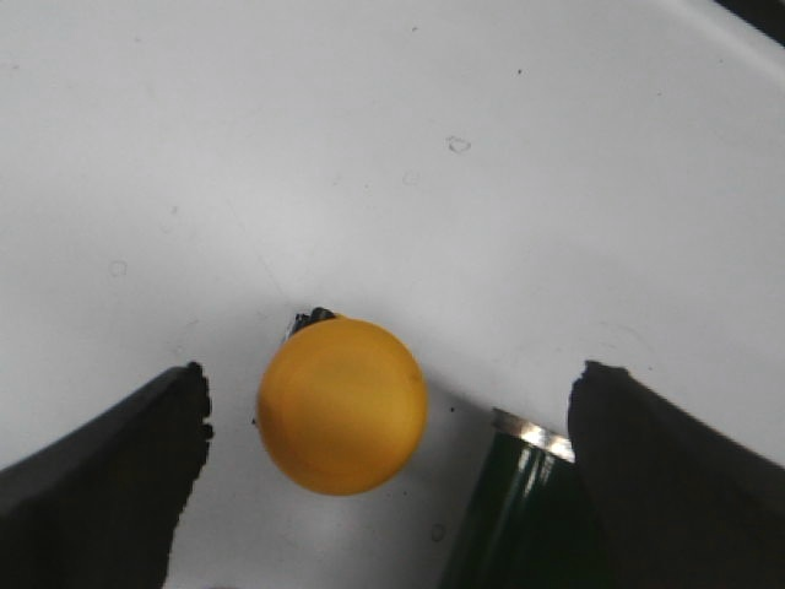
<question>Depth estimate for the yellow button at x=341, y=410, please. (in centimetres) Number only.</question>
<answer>13.6</answer>
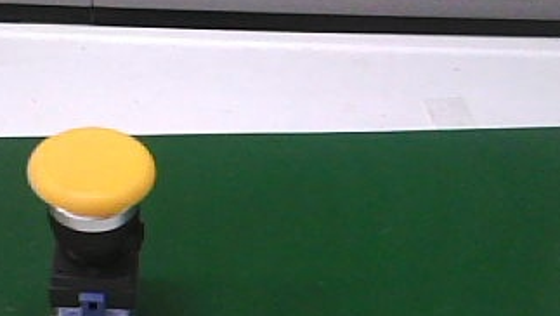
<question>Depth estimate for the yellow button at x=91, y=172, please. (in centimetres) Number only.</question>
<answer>26.3</answer>
